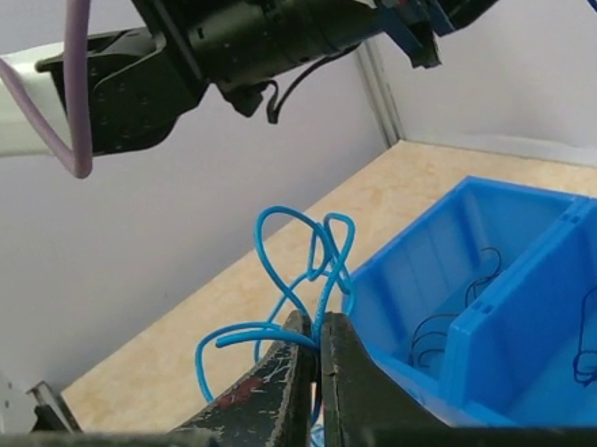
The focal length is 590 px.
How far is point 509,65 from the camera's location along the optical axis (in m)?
0.85

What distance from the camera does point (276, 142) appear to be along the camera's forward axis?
1000 mm

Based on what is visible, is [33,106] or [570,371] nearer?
[33,106]

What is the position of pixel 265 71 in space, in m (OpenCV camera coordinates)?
(-0.018, -0.085, 0.334)

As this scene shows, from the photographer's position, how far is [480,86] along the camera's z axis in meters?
0.91

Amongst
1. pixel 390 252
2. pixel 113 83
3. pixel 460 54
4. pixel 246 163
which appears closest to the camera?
pixel 113 83

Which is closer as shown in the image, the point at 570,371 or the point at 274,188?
the point at 570,371

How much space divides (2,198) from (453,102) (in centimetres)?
69.3

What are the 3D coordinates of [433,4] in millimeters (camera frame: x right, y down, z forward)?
(67, -109, 289)

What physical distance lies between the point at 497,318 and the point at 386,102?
68.2cm

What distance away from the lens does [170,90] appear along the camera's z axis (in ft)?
1.07

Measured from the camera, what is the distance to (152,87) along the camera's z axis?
326 mm

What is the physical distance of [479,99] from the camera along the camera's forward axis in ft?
3.04

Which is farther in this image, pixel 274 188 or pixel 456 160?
pixel 274 188

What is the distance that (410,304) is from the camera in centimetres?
63.5

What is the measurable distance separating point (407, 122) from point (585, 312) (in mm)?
603

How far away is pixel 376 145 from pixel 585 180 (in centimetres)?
44.0

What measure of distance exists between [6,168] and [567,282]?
689 mm

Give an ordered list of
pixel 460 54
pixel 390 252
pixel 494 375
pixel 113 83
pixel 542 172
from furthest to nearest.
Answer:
pixel 460 54
pixel 542 172
pixel 390 252
pixel 494 375
pixel 113 83

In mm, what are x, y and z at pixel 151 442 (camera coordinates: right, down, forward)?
(-8, 12, 33)

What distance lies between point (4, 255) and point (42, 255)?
0.05 metres

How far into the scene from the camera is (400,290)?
24.60 inches

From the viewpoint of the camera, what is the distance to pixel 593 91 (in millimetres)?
760
